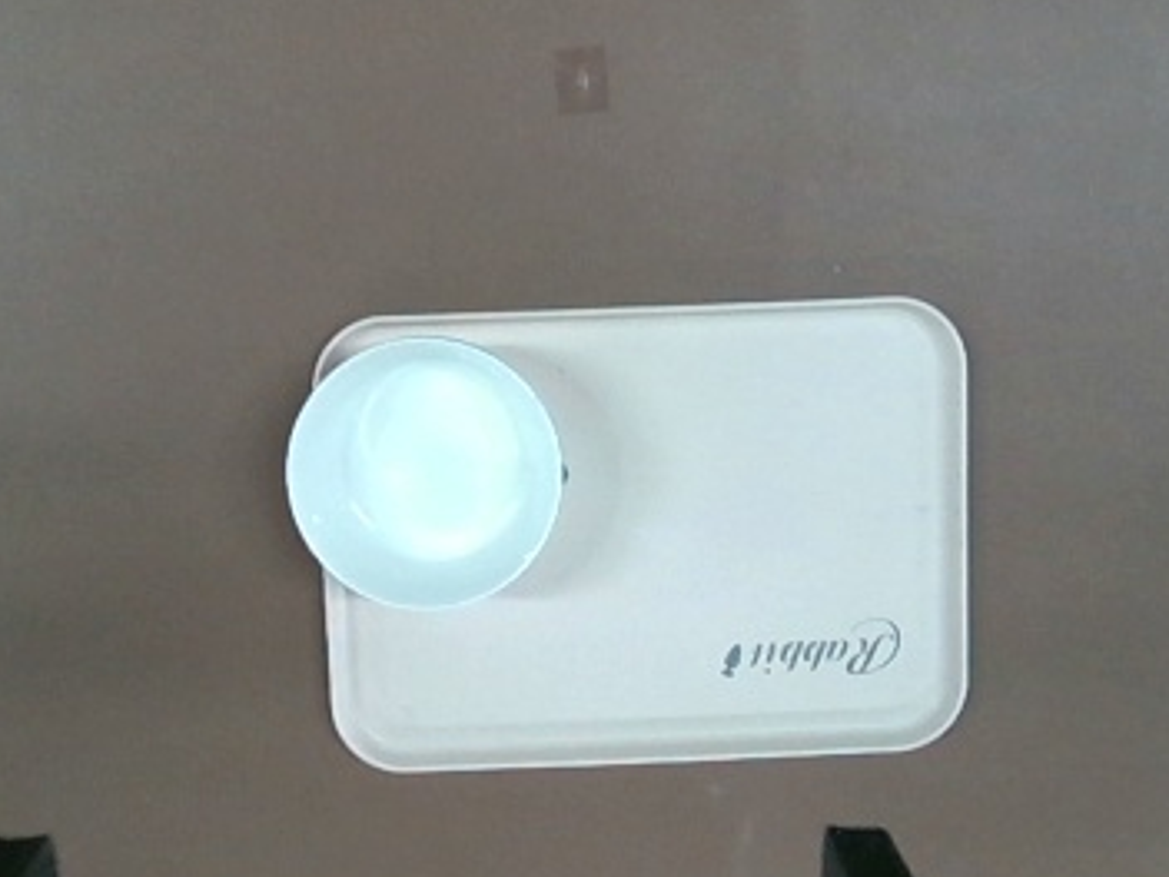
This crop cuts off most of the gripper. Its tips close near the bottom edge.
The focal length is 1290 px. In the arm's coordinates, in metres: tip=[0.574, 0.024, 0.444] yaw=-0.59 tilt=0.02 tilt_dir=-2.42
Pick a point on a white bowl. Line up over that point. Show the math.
White bowl: pixel (426, 453)
Going straight down, the gripper lands at: (511, 410)
Gap right in the picture ≈ -0.040 m
Gap up in the picture ≈ -0.022 m
Picture right, in the arm's axes = (cos(yaw), sin(yaw)) = (cos(-0.59), sin(-0.59)) = (0.831, -0.556)
Picture up, in the arm's axes = (-sin(yaw), cos(yaw)) = (0.556, 0.831)
Move = gap right × picture right + gap up × picture up = -0.040 × (0.831, -0.556) + (-0.022) × (0.556, 0.831) = (-0.045, 0.004) m
Target = tip + move = (0.574, 0.024) + (-0.045, 0.004) = (0.529, 0.028) m
Length of the move = √((-0.045)² + 0.004²) = 0.045 m
Lined up before the move (within 0.02 m)? 0.045 ≥ 0.02, so no
